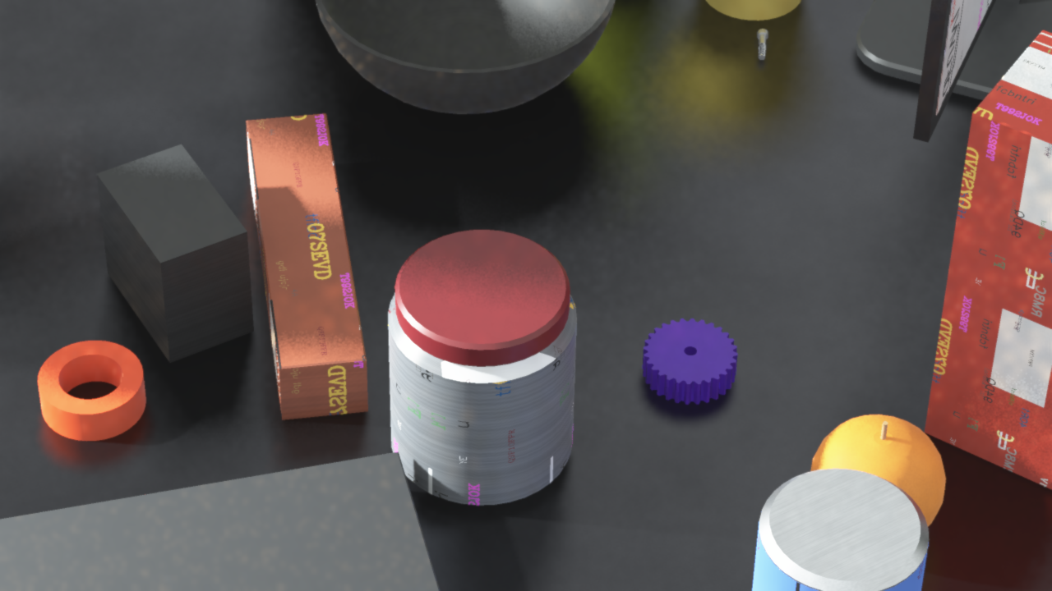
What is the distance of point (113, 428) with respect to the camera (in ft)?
4.887

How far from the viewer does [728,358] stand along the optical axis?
1519 mm

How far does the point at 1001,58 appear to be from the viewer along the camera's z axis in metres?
1.704

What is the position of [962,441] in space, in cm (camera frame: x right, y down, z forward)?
(21.6, 7.2, 149.0)

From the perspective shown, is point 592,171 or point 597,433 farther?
point 592,171

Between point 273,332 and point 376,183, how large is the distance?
0.155m

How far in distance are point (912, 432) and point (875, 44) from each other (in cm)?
35.5

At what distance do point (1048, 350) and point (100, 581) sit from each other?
0.457 meters

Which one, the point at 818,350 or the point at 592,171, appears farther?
the point at 592,171

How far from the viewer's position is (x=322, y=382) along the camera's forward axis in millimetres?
1488

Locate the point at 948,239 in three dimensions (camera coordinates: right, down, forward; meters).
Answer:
(0.226, -0.030, 1.607)

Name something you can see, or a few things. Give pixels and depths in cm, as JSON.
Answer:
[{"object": "jar", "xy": [482, 367], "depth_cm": 139.7}, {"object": "box", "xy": [306, 268], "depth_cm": 152.9}]

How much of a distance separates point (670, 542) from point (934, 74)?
10.40 inches

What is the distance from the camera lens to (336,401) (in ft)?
4.918

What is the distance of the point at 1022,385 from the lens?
56.82 inches

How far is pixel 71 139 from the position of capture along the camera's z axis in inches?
65.26

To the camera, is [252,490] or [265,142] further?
[265,142]

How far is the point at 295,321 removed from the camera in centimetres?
150.1
